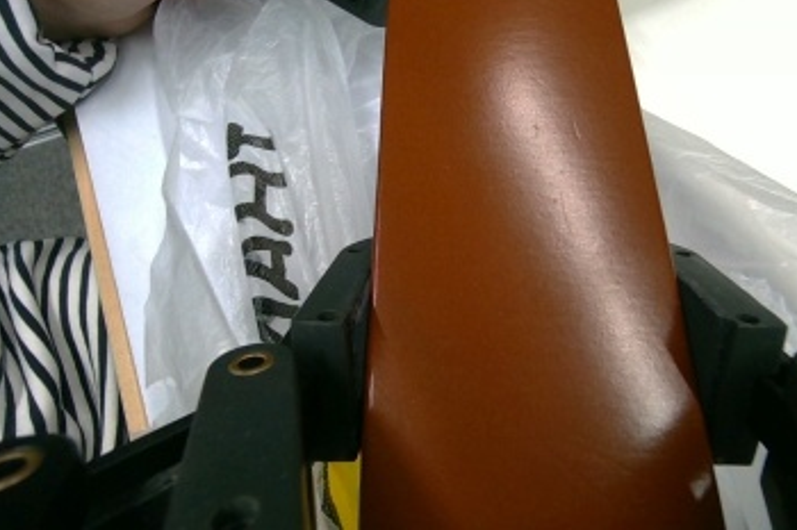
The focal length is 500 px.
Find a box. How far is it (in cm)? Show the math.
Location: (513, 267)
Edges: (376, 257), (670, 257)
Span in pixels = 670 - 376 = 294 px
Physical span: about 5.1 cm
Depth = focal length * physical span / span in pixels = 500 * 5.1 / 294 = 8.7 cm
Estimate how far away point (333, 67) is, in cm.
23.7
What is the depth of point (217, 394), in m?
0.06
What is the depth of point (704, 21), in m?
0.26
